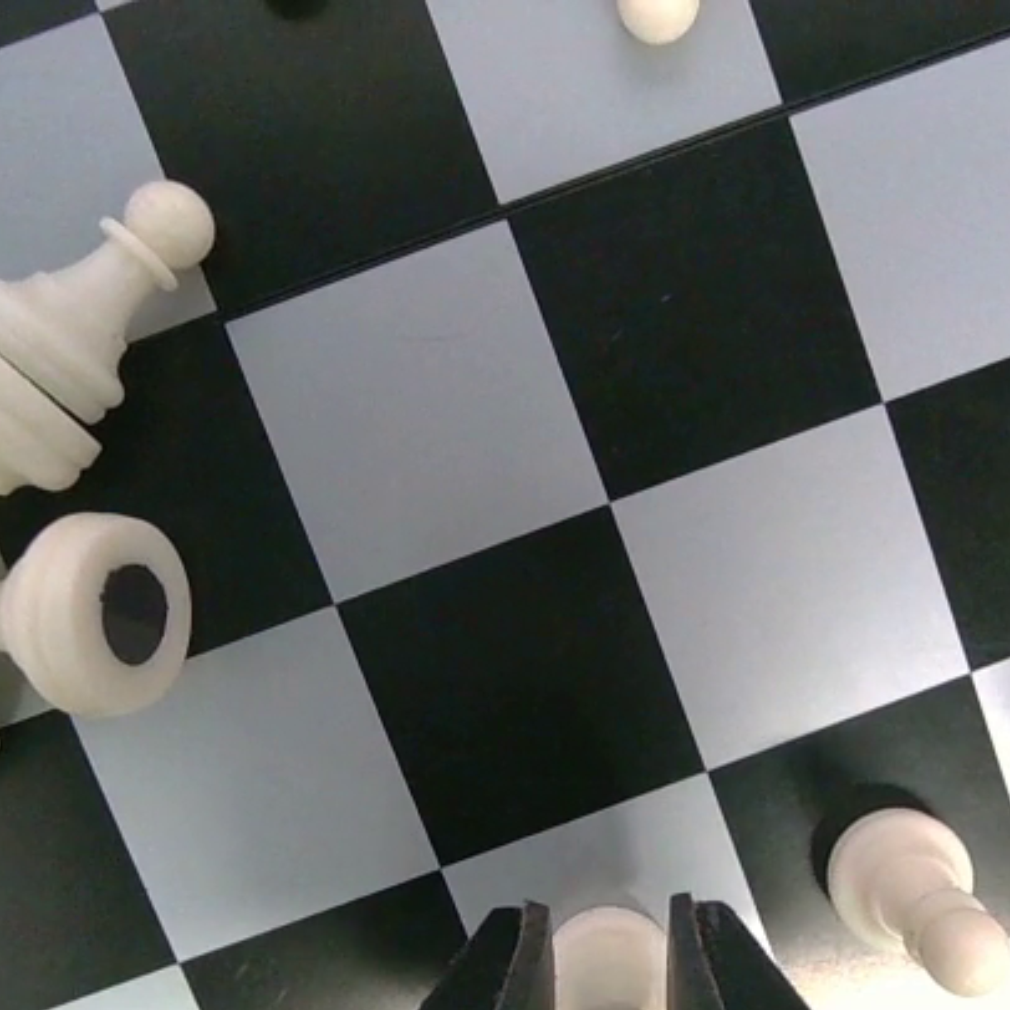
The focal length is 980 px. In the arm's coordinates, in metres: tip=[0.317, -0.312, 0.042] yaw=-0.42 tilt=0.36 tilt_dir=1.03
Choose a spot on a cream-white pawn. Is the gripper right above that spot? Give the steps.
Cream-white pawn: at (899, 869)
Where the gripper would land: (608, 916)
Error right in the picture ≈ 0.031 m
Error up in the picture ≈ 0.005 m
Picture right, in the arm's axes = (cos(yaw), sin(yaw)) = (cos(-0.42), sin(-0.42)) = (0.913, -0.408)
Picture up, in the arm's axes = (-sin(yaw), cos(yaw)) = (0.408, 0.913)
Move = error right * picture right + error up * picture up = 0.031 * (0.913, -0.408) + 0.005 * (0.408, 0.913) = (0.030, -0.008) m
Target = tip + move = (0.317, -0.312) + (0.030, -0.008) = (0.347, -0.320) m
Length of the move = sqrt(0.030^2 + (-0.008)^2) = 0.031 m
Lined up (within 0.02 m)? 0.031 >= 0.02, so no
